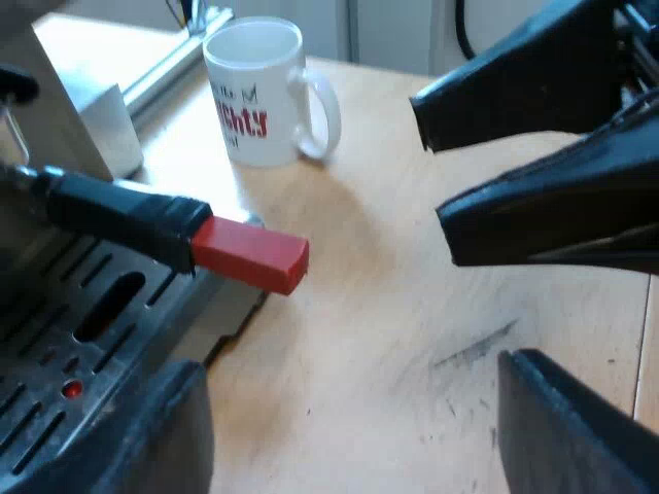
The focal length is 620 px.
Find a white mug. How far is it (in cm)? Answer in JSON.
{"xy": [259, 76], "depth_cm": 48.4}
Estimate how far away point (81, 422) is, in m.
0.315
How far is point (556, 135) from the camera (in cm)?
56.2
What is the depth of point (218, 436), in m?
0.367
